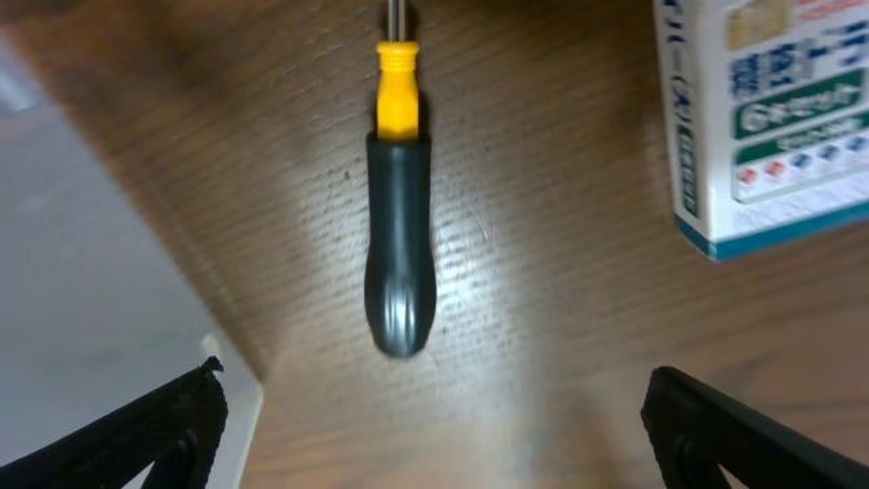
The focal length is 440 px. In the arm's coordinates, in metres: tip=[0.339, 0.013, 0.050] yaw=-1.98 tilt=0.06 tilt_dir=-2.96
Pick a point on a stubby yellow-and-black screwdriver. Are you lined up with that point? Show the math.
Stubby yellow-and-black screwdriver: pixel (399, 269)
Going straight down, the gripper lands at: (425, 283)
Gap right in the picture ≈ -0.008 m
Gap up in the picture ≈ 0.005 m
Picture right, in the arm's axes = (cos(yaw), sin(yaw)) = (cos(-1.98), sin(-1.98)) = (-0.398, -0.917)
Picture up, in the arm's axes = (-sin(yaw), cos(yaw)) = (0.917, -0.398)
Move = gap right · picture right + gap up · picture up = -0.008 · (-0.398, -0.917) + 0.005 · (0.917, -0.398) = (0.008, 0.005) m
Goal = tip + move = (0.339, 0.013) + (0.008, 0.005) = (0.347, 0.018) m
Length of the move = √(0.008² + 0.005²) = 0.009 m
Lined up (within 0.02 m)? 0.009 < 0.02, so yes
